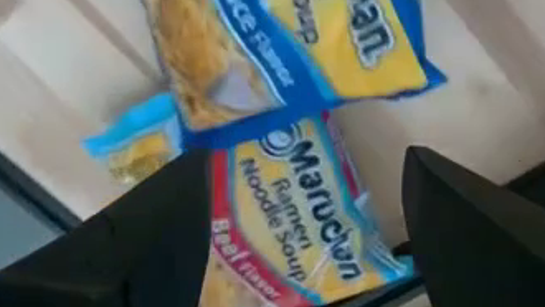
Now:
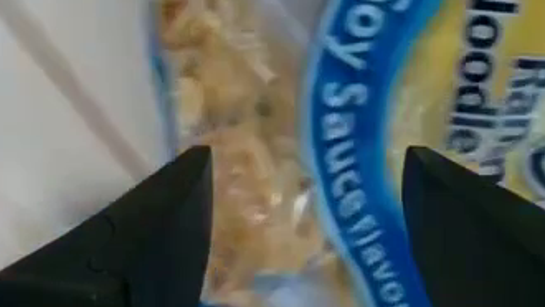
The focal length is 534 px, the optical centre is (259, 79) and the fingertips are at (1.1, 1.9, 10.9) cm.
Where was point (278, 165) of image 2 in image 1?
[201, 8]
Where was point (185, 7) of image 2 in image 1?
out of view
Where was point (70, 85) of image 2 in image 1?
[90, 10]
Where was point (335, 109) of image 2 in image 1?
out of view
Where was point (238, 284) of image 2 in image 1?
[203, 101]
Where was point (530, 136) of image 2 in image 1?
out of view
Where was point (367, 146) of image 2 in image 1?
out of view
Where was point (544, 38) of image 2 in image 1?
out of view
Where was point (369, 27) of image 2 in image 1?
out of view
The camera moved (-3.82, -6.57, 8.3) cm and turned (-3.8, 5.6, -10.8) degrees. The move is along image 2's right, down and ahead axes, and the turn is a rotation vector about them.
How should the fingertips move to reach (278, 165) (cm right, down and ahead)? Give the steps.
In image 1: (201, 8)
Lens distortion: small
With the camera's turn undone = (201, 8) rotated by (3.8, -5.6, 10.8) degrees = (165, -44)
Disparity in y = -44 - 165 = -209 px
Pixels from centre = -44 - 79 = -123 px
Depth = (focal length * move down - pixels from centre * move ahead) / disparity = (534 * (-6.57) - (-123) * 8.3) / (-209) = (-3508.38 - (-1020.9)) / (-209) = -2487.48 / (-209) = 11.9 cm
Right of the camera = (x - centre x) * depth / focal length = (278 - 259) * 11.9 / 534 = 0.4 cm
Down from the camera = (y - centre y) * depth / focal length = (165 - 79) * 11.9 / 534 = 1.9 cm
Offset = (right, down, depth) - fingertips = (0.4, 1.9, 11.9) - (1.1, 1.9, 10.9) = (-0.7, 0.0, 1.0) cm
Between the fingers? maybe
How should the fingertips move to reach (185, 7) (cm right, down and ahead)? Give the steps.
In image 1: out of view, so can't triangulate
Depth by eye ≈ 10.6 cm
Right of the camera = (x - centre x) * depth / focal length = (185 - 259) * 10.6 / 534 = -1.5 cm
Down from the camera = (y - centre y) * depth / focal length = (7 - 79) * 10.6 / 534 = -1.4 cm
Offset = (right, down, depth) - fingertips = (-1.5, -1.4, 10.6) - (1.1, 1.9, 10.9) = (-2.6, -3.3, -0.3) cm
Between the fingers? no
